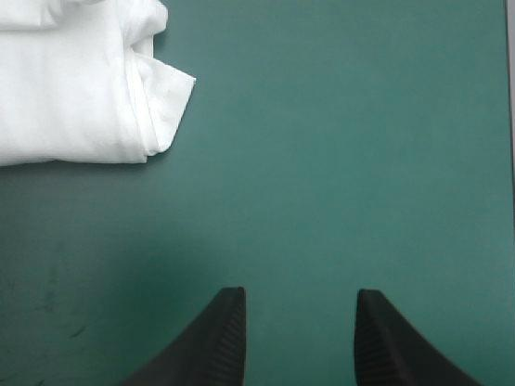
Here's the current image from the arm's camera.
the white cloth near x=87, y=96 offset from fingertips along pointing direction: 5.8 inches
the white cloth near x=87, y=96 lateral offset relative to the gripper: left 4.5 inches
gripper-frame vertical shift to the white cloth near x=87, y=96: up 1.5 inches
